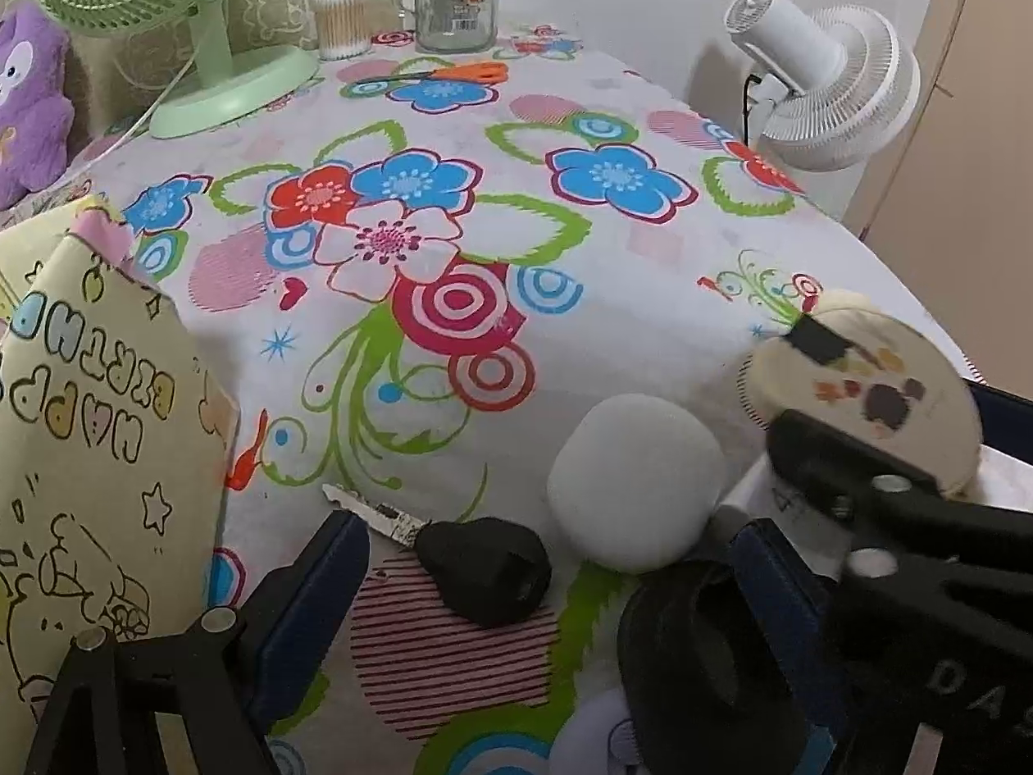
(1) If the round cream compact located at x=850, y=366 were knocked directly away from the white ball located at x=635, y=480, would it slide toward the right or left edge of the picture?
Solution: right
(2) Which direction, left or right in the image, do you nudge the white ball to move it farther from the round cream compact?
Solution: left
